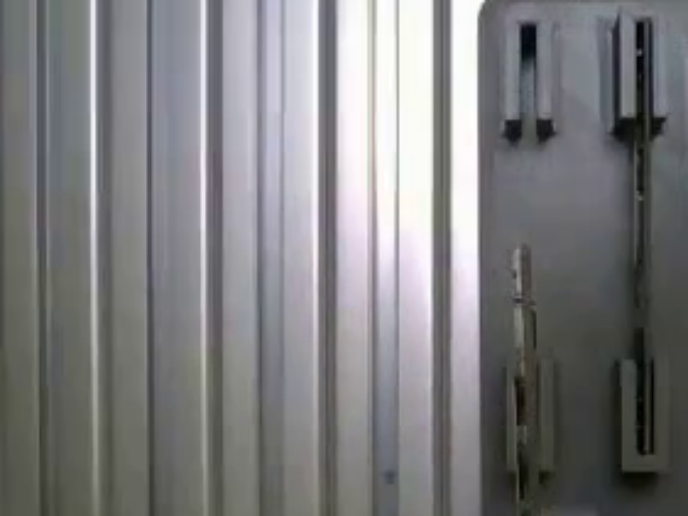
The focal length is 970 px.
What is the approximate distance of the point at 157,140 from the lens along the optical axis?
0.357m

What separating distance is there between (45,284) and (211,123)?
0.271 ft

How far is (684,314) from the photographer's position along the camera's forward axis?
31.0 cm

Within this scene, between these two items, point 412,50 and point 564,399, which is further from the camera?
point 412,50

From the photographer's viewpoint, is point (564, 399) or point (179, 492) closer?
point (564, 399)

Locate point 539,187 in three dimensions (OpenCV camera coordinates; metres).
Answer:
(0.066, -0.024, 0.322)

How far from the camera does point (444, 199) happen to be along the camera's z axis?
13.13 inches

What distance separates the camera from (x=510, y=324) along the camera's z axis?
1.058 ft

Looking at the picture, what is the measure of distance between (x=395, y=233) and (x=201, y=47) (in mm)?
95

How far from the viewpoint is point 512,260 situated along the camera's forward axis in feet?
1.052

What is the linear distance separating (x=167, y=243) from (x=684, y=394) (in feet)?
0.612

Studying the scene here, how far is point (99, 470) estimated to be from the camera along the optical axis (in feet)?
1.136

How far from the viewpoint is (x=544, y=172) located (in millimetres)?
322

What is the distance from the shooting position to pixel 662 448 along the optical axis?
28.6 cm

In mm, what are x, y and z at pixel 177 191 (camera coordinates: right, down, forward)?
(-57, -22, 351)

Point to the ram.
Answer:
(527, 375)

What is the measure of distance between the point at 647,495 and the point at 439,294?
9.8cm

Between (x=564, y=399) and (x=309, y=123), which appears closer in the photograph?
(x=564, y=399)
